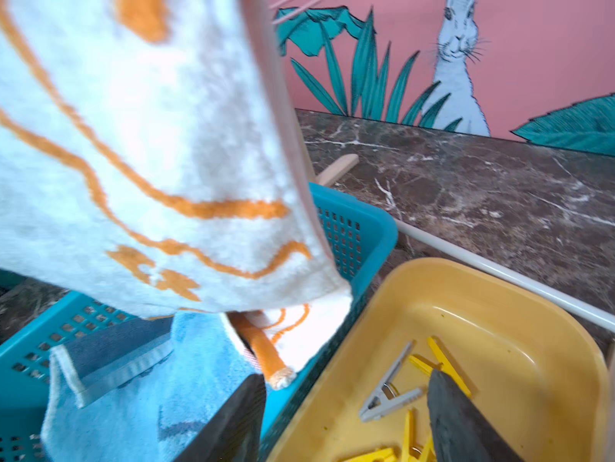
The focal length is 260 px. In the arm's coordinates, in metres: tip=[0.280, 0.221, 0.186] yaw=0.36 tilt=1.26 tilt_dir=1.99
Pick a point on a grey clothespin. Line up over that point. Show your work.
Grey clothespin: at (388, 385)
Spot straight below the gripper: (380, 457)
Offset right in the image ≈ 0.013 m
Offset up in the image ≈ 0.049 m
Image right, in the arm's axes = (cos(yaw), sin(yaw)) = (cos(0.36), sin(0.36)) = (0.936, 0.352)
Image up, in the arm's axes = (-sin(yaw), cos(yaw)) = (-0.352, 0.936)
Move = offset right × image right + offset up × image up = 0.013 × (0.936, 0.352) + 0.049 × (-0.352, 0.936) = (-0.005, 0.050) m
Goal = tip + move = (0.280, 0.221) + (-0.005, 0.050) = (0.275, 0.271) m
Distance to move = √((-0.005)² + 0.050²) = 0.050 m
Lined up already (within 0.02 m)? 0.050 ≥ 0.02, so no
